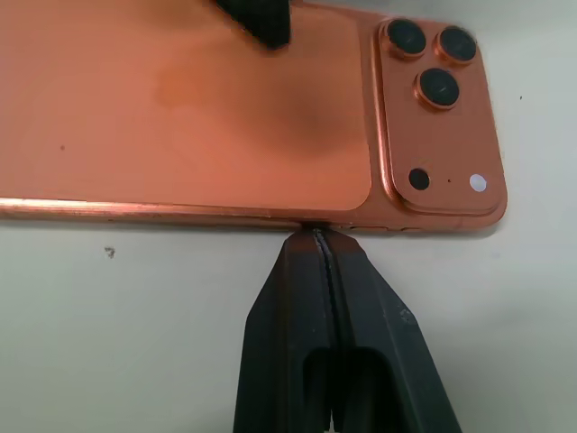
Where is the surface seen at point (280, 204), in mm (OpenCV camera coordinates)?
(-1, -3, 91)

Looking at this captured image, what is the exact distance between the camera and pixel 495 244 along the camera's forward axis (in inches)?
4.45

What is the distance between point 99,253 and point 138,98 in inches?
1.63

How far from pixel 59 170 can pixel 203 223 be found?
3.6 cm

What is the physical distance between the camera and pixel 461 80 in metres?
0.115

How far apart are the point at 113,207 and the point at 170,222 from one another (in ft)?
0.045

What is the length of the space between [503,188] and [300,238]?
0.071m

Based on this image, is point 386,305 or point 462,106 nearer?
point 386,305

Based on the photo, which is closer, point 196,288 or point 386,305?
point 386,305

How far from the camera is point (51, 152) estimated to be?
0.086m

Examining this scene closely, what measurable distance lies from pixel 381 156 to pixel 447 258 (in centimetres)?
3.8

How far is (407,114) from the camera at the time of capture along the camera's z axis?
0.105 metres

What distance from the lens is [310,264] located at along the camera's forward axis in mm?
70

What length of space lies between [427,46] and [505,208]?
0.186 ft

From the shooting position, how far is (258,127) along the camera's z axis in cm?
9.6

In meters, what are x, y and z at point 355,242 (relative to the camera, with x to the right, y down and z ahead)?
(0.016, 0.006, 0.079)

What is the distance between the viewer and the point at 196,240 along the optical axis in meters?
0.093

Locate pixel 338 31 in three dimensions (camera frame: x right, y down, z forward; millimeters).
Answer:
(17, -58, 110)

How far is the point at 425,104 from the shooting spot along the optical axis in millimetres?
108

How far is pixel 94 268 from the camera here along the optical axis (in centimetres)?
9.0

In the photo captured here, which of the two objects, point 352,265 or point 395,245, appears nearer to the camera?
point 352,265
